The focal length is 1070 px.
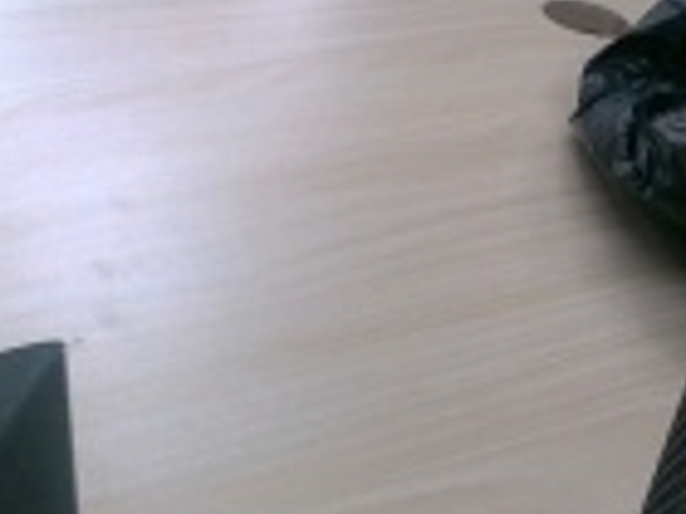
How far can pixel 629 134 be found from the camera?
0.414m

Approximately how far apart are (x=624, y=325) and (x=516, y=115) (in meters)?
0.150

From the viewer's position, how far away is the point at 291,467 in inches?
11.07

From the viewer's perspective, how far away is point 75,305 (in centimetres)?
32.3

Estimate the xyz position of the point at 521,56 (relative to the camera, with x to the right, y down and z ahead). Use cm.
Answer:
(8.8, -9.8, 53.8)

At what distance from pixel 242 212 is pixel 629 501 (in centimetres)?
16.7

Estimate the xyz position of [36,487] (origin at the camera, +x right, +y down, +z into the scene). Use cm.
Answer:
(-2.6, 2.0, 8.9)

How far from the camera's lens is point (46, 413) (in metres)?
0.094

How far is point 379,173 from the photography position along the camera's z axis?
1.374ft

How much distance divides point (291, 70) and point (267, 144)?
7.1cm

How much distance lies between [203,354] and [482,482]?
89 mm

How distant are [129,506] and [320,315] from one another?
0.100 meters

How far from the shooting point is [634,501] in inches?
11.53

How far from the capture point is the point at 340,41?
20.39 inches

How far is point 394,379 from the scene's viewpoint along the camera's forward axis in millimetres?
319

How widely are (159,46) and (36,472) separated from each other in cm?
41.0

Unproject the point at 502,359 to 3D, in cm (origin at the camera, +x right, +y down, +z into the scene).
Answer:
(5.0, 3.3, 33.5)

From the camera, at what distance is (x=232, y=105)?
44.5 cm
